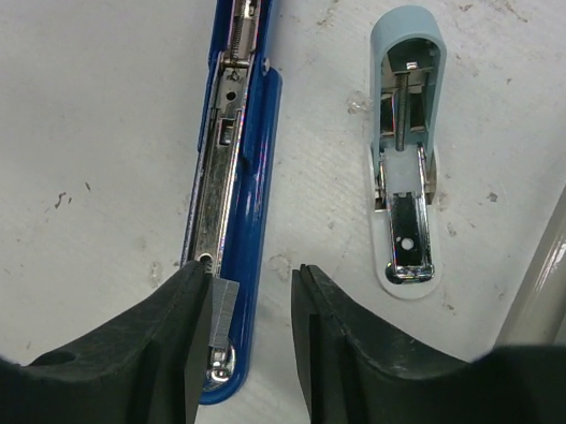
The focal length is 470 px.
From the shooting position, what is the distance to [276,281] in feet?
0.688

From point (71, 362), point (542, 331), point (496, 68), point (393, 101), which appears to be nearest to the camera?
point (71, 362)

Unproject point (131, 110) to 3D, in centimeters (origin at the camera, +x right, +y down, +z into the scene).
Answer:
(-7.5, -5.0, 22.6)

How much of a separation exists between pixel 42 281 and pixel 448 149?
201mm

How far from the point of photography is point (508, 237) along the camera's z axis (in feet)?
0.658

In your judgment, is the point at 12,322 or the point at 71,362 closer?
the point at 71,362

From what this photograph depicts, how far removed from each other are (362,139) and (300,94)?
35mm

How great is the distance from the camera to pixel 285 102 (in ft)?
0.714

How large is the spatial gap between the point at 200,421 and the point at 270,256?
8.1 centimetres

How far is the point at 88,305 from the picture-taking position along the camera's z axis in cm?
21.9

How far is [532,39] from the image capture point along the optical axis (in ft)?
0.682

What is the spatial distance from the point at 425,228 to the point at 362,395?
133 mm

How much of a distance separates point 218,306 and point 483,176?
12.5cm

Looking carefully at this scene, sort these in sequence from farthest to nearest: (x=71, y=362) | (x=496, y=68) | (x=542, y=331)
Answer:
(x=496, y=68), (x=542, y=331), (x=71, y=362)

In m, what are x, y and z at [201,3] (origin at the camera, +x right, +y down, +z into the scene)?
(-0.040, -0.103, 0.228)

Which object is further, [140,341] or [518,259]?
[518,259]

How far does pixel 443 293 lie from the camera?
201 millimetres

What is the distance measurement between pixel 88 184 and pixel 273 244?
9.7cm

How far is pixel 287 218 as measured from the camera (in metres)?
0.212

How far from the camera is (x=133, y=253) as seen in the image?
0.219 meters

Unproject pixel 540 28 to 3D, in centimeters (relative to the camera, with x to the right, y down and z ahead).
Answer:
(11.2, -8.0, 20.8)

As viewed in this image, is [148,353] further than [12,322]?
No

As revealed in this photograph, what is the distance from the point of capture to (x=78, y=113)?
0.230 metres
